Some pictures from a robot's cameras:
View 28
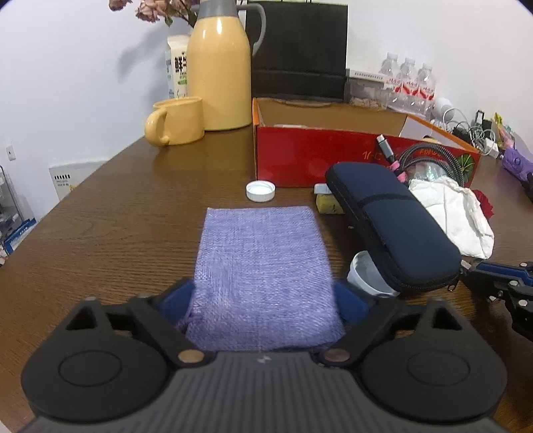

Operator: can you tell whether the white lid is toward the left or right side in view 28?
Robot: right
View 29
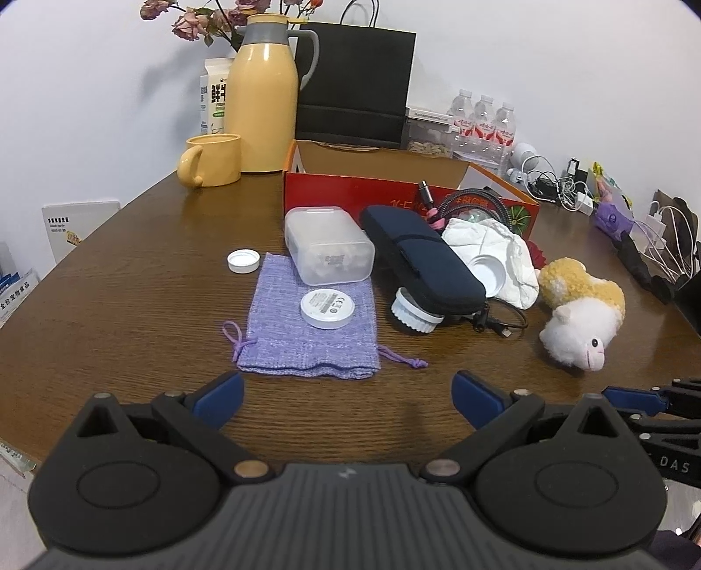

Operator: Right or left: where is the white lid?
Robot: left
